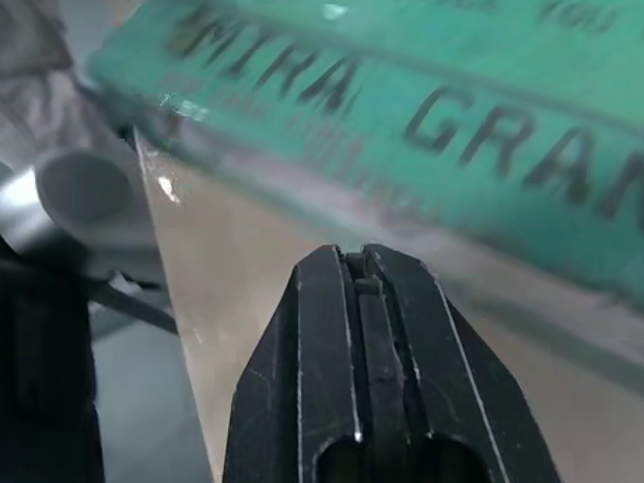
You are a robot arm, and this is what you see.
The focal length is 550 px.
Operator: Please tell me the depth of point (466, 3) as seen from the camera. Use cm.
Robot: 12.5 cm
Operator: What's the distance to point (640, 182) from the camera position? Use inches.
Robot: 3.6 in
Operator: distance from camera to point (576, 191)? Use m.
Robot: 0.095 m
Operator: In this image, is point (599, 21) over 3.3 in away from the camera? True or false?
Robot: True
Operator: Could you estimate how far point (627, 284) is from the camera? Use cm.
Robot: 9.0 cm
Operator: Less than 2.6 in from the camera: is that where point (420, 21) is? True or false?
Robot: False
